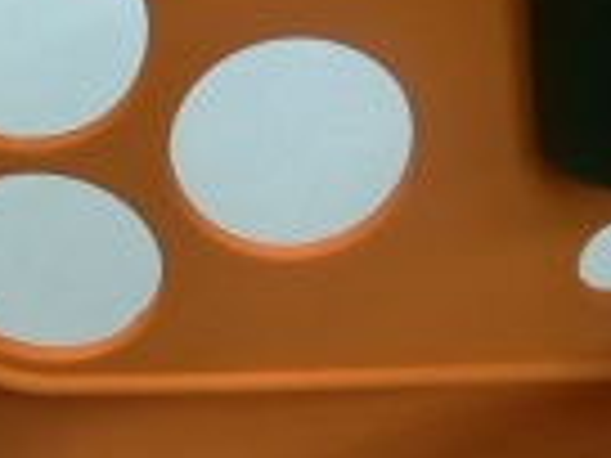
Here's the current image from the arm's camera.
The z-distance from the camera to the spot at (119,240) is 22.2 cm.
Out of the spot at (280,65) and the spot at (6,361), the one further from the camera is the spot at (280,65).
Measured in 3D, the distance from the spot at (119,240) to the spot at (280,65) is 7.2 cm.
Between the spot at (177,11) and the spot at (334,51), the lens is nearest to the spot at (177,11).
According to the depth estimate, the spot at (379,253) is 7.3 cm from the camera.
